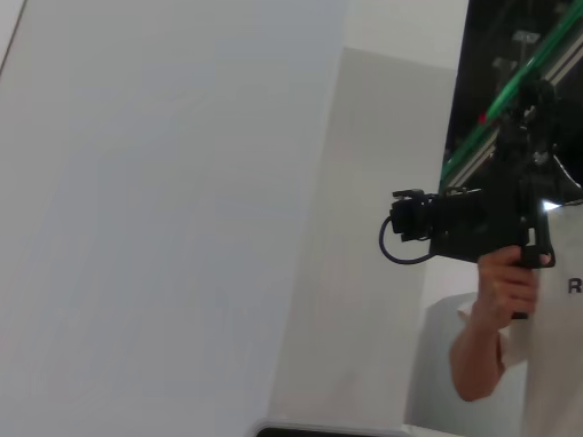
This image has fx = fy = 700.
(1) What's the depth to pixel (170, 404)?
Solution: Around 737 millimetres.
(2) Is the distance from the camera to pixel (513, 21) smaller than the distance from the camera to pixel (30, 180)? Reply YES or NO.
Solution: NO.
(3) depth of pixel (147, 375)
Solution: Around 742 millimetres.
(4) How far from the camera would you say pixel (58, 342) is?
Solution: Around 739 millimetres.
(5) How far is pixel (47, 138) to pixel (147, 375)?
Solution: Around 292 millimetres.
